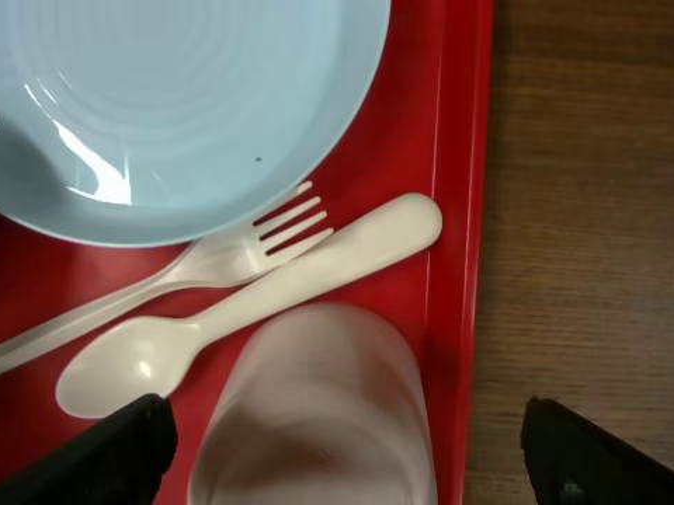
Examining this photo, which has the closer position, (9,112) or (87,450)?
(87,450)

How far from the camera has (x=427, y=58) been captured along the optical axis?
0.592 feet

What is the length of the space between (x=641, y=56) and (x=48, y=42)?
240 millimetres

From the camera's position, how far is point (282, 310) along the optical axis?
0.18m

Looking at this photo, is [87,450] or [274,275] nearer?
[87,450]

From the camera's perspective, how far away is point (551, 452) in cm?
8.2

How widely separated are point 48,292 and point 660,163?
0.834ft

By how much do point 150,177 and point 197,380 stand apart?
8.3 centimetres

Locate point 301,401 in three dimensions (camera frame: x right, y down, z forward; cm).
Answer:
(-0.8, 3.3, 10.0)

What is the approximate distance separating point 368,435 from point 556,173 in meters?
0.14

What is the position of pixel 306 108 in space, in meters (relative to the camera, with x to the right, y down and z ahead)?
(-0.012, -0.056, 0.179)

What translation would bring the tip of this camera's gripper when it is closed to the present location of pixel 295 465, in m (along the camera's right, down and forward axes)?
(-0.011, 0.010, 0.001)

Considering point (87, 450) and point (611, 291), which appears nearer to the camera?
point (87, 450)

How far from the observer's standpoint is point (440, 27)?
179 millimetres

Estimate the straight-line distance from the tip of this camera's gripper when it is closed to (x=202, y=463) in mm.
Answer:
34

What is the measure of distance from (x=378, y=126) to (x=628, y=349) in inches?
5.38

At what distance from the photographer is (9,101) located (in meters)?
0.18

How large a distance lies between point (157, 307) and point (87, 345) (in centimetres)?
3.0

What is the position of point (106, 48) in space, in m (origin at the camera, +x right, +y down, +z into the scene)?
(-0.092, -0.082, 0.183)

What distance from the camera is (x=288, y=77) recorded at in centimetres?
18.0

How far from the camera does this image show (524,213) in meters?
0.18

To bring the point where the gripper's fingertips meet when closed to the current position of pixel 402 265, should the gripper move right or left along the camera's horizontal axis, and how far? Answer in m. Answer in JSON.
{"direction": "right", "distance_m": 0.024}

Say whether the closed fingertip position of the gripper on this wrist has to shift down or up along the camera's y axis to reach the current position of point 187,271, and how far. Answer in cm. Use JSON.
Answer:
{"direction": "up", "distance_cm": 2.7}

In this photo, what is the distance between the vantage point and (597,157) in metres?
0.18

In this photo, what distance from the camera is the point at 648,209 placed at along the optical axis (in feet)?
0.60
